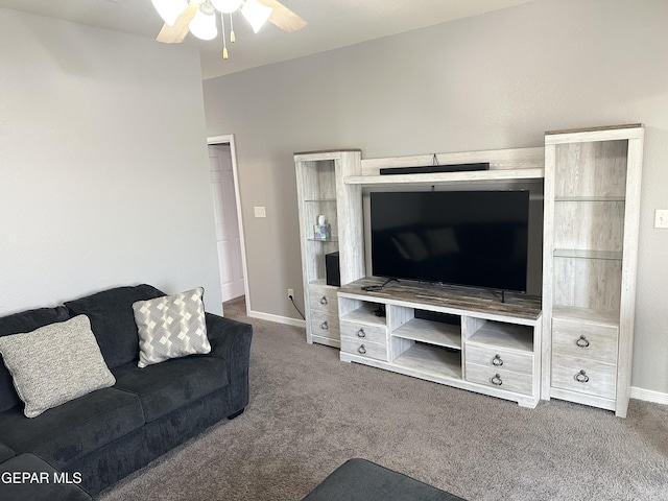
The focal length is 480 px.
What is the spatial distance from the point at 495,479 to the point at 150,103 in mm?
3360

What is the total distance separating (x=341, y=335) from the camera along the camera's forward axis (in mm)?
3930

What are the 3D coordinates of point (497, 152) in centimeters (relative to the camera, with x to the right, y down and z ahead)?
(115, -69, 340)

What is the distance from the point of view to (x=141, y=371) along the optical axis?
2910mm

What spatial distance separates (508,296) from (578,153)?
106cm

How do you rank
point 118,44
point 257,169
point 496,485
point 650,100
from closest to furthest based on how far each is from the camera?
point 496,485, point 650,100, point 118,44, point 257,169

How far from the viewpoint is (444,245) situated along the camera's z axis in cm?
350

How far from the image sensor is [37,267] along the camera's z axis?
10.0 ft

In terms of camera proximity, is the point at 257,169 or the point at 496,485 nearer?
the point at 496,485

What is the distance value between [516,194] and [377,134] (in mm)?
1338

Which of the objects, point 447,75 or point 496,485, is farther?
point 447,75

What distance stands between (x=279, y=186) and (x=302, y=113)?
2.47 feet

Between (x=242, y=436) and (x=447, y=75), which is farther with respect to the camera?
(x=447, y=75)

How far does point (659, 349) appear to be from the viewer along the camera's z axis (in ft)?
9.96

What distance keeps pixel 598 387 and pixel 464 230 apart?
128cm

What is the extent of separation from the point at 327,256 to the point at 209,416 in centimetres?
173

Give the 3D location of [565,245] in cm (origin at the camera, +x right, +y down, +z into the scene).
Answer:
(156, -3, 324)

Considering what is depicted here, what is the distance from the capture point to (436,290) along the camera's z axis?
3.66 m

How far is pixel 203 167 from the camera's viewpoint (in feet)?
13.1

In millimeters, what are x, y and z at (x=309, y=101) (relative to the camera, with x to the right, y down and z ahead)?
(-221, -1339, 4336)

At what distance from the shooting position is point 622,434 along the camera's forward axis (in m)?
2.73

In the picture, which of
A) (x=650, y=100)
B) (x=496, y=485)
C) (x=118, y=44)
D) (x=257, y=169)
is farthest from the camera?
(x=257, y=169)

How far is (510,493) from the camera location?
230cm
